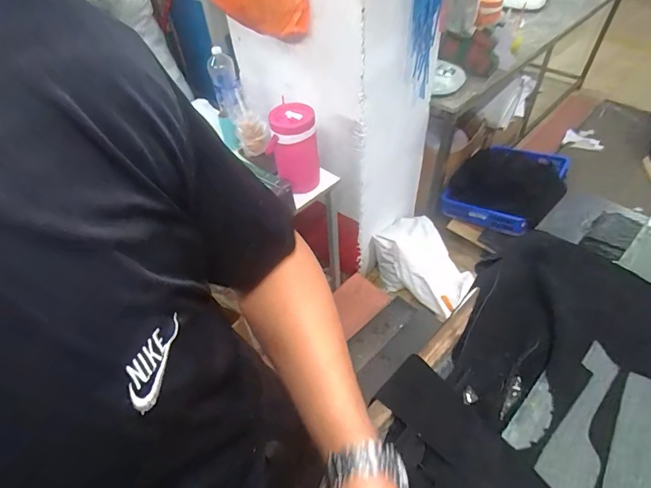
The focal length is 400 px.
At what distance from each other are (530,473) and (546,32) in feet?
7.77

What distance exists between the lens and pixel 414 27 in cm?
129.9

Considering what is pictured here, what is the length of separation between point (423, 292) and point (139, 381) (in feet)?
5.68

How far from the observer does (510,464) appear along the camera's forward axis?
18.89 inches

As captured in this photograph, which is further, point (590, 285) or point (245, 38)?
point (245, 38)

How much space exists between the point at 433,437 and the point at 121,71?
1.674 ft

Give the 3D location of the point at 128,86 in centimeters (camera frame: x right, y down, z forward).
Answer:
(-9.7, -7.7, 19.8)

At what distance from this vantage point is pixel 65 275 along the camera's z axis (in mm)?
169

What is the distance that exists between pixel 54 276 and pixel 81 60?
9.7 centimetres

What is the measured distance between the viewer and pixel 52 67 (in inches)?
6.82

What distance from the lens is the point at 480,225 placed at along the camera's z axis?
1.99m

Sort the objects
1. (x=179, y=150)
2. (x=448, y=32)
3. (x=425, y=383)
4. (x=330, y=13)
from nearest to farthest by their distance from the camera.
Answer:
(x=179, y=150) → (x=425, y=383) → (x=330, y=13) → (x=448, y=32)

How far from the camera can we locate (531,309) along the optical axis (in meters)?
0.62

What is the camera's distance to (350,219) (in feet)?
5.95

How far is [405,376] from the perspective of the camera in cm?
56.5

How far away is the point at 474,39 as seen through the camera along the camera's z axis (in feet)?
6.08

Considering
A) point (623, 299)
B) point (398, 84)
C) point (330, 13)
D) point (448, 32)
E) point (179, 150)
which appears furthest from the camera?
point (448, 32)

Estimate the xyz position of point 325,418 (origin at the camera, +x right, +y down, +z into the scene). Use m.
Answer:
(0.000, 0.132, 0.304)

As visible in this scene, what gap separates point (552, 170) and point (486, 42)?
2.505 ft

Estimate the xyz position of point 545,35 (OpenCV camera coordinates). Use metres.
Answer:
(1.157, -1.099, 2.120)

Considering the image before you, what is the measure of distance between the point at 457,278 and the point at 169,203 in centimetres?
175.0

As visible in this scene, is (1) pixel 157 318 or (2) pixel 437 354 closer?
(1) pixel 157 318

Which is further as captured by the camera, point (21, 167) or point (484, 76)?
point (484, 76)
